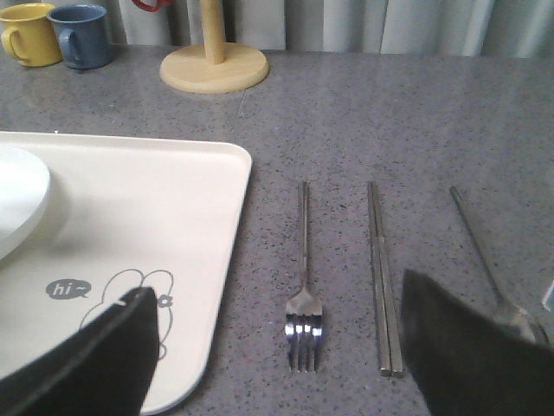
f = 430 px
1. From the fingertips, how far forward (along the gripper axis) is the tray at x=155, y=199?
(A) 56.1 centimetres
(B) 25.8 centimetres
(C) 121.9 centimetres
B
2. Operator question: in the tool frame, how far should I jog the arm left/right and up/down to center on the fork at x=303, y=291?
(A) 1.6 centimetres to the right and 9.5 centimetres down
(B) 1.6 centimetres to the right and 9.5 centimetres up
A
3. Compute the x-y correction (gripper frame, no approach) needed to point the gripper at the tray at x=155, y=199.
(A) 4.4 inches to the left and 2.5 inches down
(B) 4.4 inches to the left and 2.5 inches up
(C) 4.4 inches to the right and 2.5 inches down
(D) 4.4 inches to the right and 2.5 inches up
A
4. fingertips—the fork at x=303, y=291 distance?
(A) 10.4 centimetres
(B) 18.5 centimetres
B
